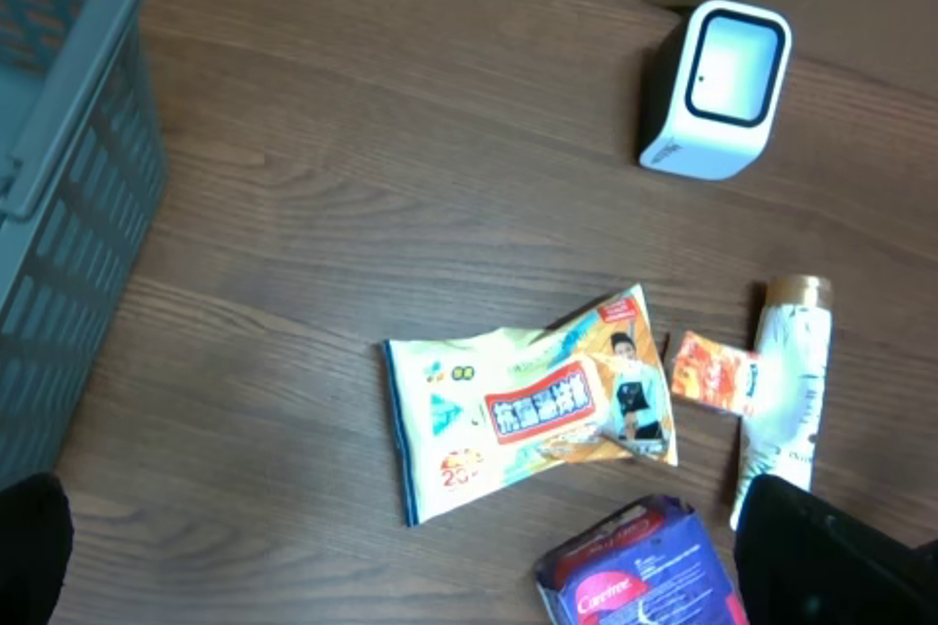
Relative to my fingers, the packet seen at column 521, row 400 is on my right.
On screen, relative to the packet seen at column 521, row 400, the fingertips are lower.
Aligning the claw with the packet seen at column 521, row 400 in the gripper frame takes 4 inches right and 8 inches down.
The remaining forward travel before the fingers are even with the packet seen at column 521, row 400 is 12 inches.
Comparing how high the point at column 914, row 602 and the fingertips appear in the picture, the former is lower.
